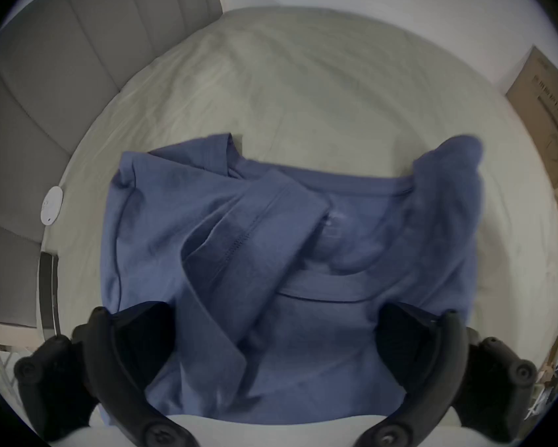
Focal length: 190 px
The spot at pixel 272,101 from the spot at pixel 188,125, distance (mm)?
roughly 84 millimeters
Can you estimate how far the spot at pixel 255,287 is from the spot at pixel 345,373 (mm)?
roughly 69 millimeters
depth of the spot at pixel 188,125
(in mm)
roughly 151 millimeters
What's the distance to the spot at pixel 277,351 from the camera position (mm)?
roughly 84 millimeters
Does the camera see the spot at pixel 355,338 from a shorter distance than the spot at pixel 272,101? Reply YES or NO.
YES
What distance is there between the spot at pixel 290,249 and the spot at pixel 277,351 (mm)?
roughly 56 millimeters
Estimate the camera's range to the spot at pixel 290,249. (in mm)
roughly 95 millimeters
